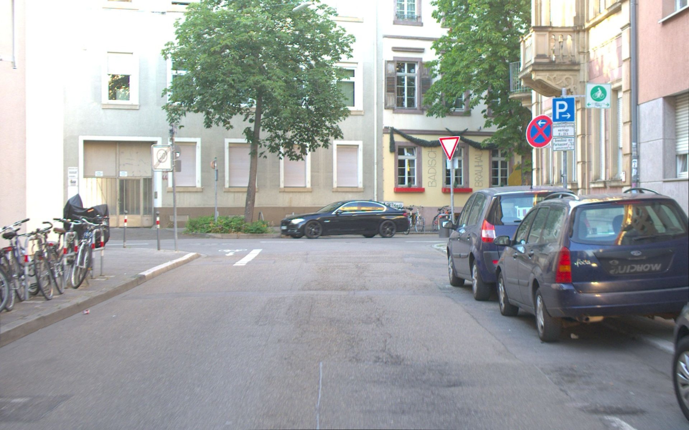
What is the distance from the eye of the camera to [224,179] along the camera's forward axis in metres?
53.0

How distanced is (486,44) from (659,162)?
2747 centimetres

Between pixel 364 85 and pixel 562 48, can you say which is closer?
pixel 562 48

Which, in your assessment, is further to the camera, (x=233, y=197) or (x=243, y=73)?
(x=233, y=197)

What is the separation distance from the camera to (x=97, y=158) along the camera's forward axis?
169ft

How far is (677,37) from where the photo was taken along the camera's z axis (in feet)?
68.4

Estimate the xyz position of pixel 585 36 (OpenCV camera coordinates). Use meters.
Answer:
(5.54, -3.95, 28.02)

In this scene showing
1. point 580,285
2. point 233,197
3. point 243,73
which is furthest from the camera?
point 233,197

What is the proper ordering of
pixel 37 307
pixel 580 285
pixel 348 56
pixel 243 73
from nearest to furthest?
pixel 580 285
pixel 37 307
pixel 243 73
pixel 348 56

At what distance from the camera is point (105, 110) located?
51.0m

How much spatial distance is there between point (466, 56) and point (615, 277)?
40325mm

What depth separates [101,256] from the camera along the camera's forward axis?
69.6ft

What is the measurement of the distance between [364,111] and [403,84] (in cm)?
237

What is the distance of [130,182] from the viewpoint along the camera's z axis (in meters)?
52.1

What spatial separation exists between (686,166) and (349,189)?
34.5 meters

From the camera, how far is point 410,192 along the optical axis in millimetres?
56368

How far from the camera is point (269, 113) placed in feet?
157

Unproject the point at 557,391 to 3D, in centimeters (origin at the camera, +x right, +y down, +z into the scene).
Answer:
(169, 141, 964)

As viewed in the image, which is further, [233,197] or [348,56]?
[233,197]

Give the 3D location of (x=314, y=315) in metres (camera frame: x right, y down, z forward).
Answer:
(-0.35, 1.30, 15.42)

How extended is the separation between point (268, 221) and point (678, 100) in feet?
90.1

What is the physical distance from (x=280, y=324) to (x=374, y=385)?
4.59m

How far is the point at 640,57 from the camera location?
76.7 ft
